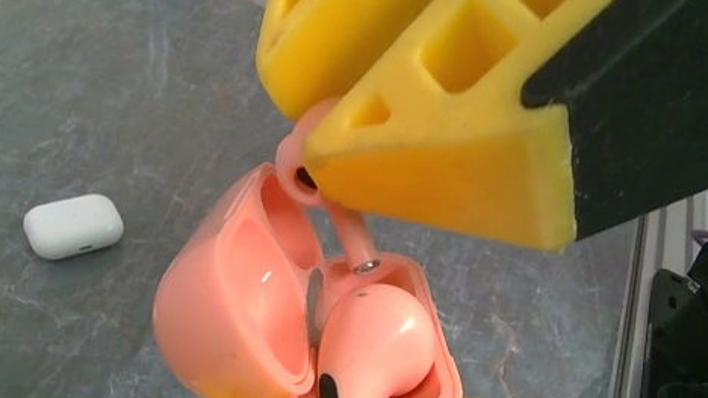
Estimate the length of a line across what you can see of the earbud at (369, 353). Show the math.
True size ≈ 1.5 cm
Edges: (318, 353), (434, 353)
Size in the image = 434 − 318 = 116 px
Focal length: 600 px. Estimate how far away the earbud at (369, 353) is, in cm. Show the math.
Depth = focal length × true size / size in the image = 600 × 1.5 / 116 = 7.8 cm
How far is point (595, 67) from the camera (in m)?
0.06
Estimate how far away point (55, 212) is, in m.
0.40
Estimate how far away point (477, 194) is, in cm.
7.9
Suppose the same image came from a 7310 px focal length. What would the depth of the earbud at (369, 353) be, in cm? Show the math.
Depth = focal length × true size / size in the image = 7310 × 1.5 / 116 = 94.5 cm
